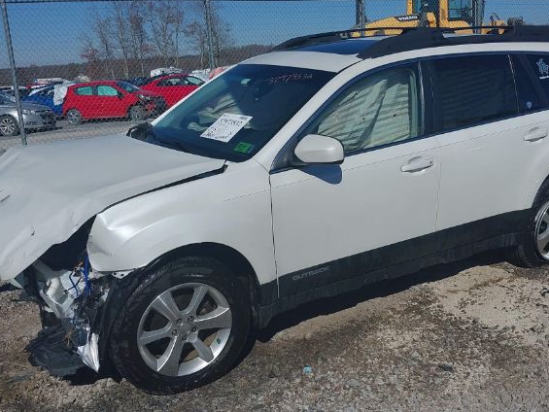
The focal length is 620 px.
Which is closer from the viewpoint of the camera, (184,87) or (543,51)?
(543,51)

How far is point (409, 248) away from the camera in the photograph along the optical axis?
13.3 feet

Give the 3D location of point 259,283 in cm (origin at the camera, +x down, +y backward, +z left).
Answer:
(44, -354, 8)

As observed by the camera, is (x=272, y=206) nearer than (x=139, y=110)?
Yes

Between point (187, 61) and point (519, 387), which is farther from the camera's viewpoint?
point (187, 61)

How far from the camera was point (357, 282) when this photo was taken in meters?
3.90

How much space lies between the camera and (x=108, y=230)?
3.11 meters

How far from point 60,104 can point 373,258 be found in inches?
851

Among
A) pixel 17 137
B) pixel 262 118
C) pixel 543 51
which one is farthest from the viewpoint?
pixel 17 137

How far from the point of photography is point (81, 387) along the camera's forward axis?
3.56 m

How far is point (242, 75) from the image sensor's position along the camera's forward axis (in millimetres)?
4588

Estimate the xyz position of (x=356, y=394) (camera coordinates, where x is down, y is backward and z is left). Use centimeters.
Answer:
(102, -335, -44)

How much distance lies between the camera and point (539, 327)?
157 inches

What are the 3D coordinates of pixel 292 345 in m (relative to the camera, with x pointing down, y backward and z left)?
(0.88, -3.92, -0.12)

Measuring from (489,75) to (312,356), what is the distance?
7.61 feet

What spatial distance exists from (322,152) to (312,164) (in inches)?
5.9

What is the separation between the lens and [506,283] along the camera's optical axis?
4.70 m

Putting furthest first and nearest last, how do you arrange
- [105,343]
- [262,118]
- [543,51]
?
[543,51], [262,118], [105,343]

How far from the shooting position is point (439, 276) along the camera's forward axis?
4900 millimetres

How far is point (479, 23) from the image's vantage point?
13.0 meters

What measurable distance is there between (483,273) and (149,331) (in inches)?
112

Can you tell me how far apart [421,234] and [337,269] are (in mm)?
676

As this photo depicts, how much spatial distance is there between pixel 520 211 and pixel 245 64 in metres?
2.31
